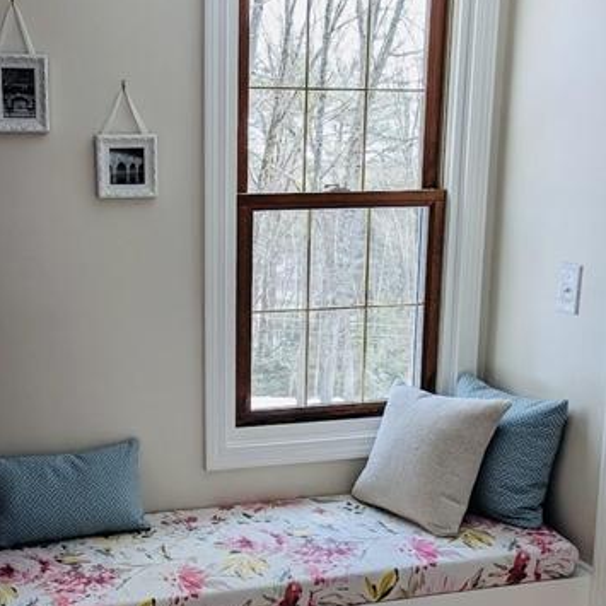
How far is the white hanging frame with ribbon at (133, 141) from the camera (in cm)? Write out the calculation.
Opposite edges: (125, 81), (125, 200)
Actual size ≈ 32.1 cm
Size in the image = 200 − 81 = 119 px
Focal length ≈ 930 px
Distance = focal length × actual size / size in the image = 930 × 32.1 / 119 = 250.9 cm
